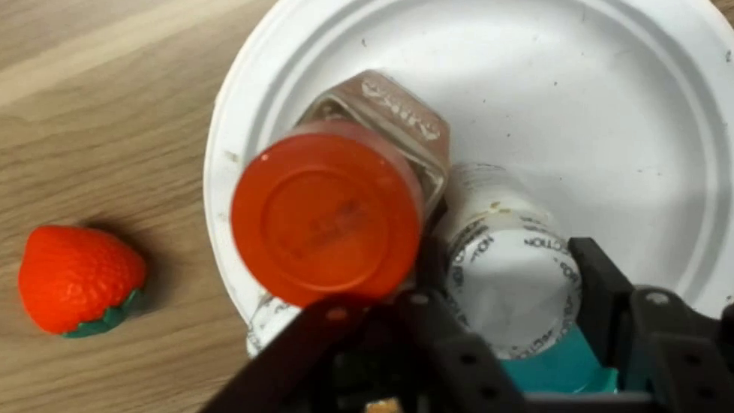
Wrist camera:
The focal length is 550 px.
The straight-line distance between the red strawberry at (77, 275) and the spot at (584, 115) is 207 mm.
Checking the red strawberry at (77, 275) against the spot at (536, 246), the farther from the camera turns out to be the red strawberry at (77, 275).
Checking the spot at (419, 56) against the spot at (7, 281), the one with less depth is the spot at (419, 56).
Judging by eye, the spot at (584, 115) is 211 mm from the camera.
From the lens, the spot at (573, 312) is about 151 mm away.
From where the picture was taken, the spot at (410, 80) is about 215 mm away.
